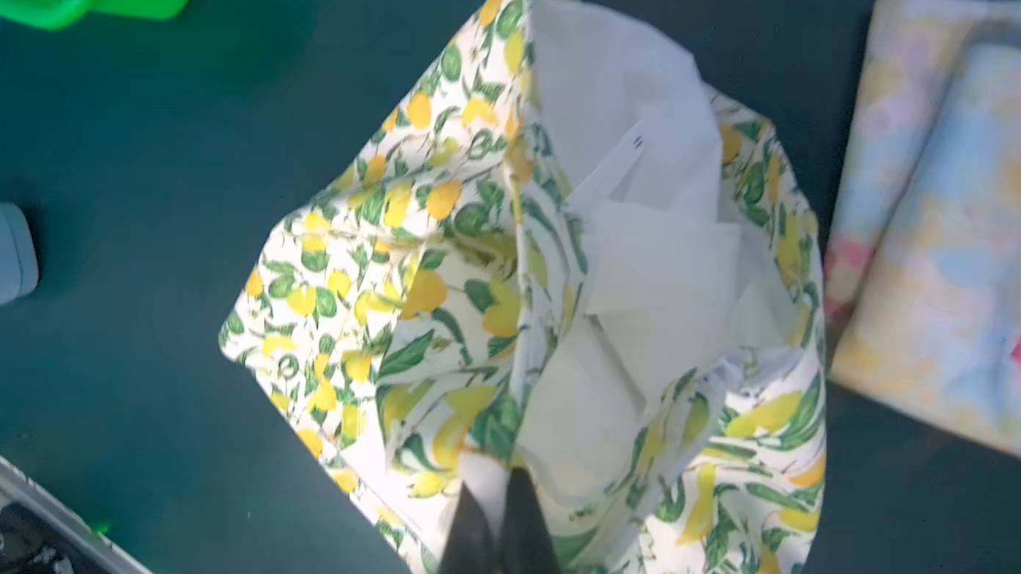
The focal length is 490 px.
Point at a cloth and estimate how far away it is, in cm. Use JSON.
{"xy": [1004, 252], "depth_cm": 21.3}
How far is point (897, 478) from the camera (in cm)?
25.5
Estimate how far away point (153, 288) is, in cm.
43.9
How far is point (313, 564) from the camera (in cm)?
38.0
